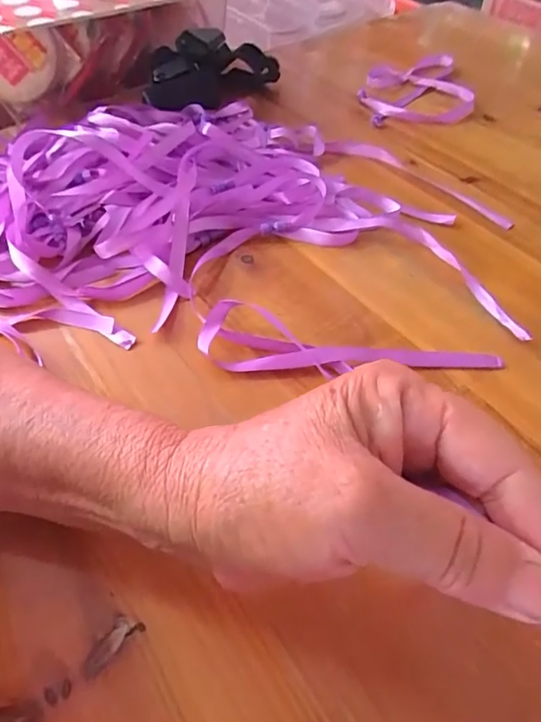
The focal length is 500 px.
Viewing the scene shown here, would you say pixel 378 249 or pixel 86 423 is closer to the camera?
pixel 86 423

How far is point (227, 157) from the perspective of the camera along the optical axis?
414mm

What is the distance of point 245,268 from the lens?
345 mm

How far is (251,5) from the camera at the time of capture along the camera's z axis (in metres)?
0.847

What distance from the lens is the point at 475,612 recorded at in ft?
0.701

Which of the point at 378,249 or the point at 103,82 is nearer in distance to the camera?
the point at 378,249

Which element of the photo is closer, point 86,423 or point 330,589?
point 86,423

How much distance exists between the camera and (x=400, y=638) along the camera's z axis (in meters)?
0.209

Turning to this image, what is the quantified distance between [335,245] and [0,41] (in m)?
0.388

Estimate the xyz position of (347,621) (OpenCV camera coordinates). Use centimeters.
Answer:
(3.2, 10.8, 21.0)

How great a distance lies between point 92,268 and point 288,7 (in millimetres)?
791

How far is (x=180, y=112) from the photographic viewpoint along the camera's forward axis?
0.455 meters

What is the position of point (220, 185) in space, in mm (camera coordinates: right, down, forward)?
(-37, -130, 375)

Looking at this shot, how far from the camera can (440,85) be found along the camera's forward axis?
52.7cm

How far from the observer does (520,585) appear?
13.0cm

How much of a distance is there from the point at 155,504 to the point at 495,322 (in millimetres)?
244

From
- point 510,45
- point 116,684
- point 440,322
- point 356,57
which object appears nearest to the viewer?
point 116,684

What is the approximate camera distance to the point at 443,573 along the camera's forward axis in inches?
5.05

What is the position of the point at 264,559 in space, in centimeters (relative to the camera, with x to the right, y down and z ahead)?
(-0.2, 5.3, 13.4)

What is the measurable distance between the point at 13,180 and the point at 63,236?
0.218 ft

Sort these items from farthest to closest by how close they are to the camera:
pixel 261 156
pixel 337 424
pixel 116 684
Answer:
1. pixel 261 156
2. pixel 116 684
3. pixel 337 424

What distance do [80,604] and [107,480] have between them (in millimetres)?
89
